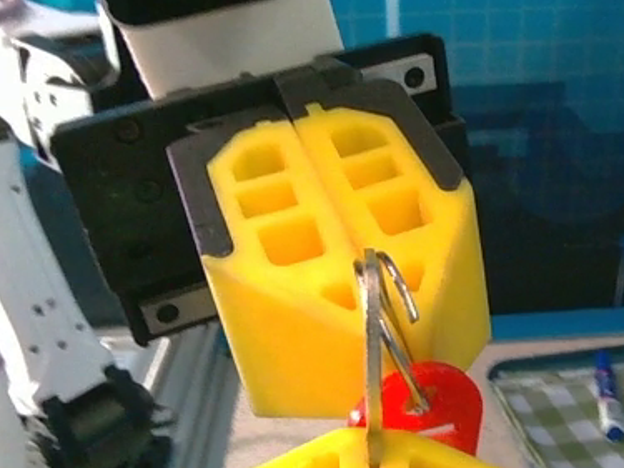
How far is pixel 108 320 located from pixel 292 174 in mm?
779

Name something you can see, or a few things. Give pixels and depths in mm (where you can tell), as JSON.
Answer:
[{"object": "blue-and-white pen", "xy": [608, 395], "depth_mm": 626}, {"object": "red keyring", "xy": [420, 403]}, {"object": "grey metal key", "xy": [373, 350]}]

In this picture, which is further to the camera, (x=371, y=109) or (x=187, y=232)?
(x=187, y=232)

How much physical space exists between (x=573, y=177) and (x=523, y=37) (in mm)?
180

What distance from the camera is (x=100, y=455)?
492mm

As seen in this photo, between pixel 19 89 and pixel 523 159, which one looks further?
pixel 523 159

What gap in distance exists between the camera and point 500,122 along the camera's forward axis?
0.728m

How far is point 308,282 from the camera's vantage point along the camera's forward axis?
10.7 centimetres

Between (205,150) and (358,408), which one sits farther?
(205,150)

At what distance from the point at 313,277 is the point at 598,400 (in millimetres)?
627

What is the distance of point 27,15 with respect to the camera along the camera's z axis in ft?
1.174

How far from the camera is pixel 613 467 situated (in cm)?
55.7

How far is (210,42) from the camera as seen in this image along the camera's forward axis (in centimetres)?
15.6

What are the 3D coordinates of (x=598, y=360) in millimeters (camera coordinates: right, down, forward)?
(312, 138, 687)

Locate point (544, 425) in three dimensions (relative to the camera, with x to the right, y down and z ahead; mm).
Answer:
(226, 185, 615)

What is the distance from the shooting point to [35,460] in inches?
19.57

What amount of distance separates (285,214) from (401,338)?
0.110 feet

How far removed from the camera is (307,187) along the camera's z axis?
123 millimetres
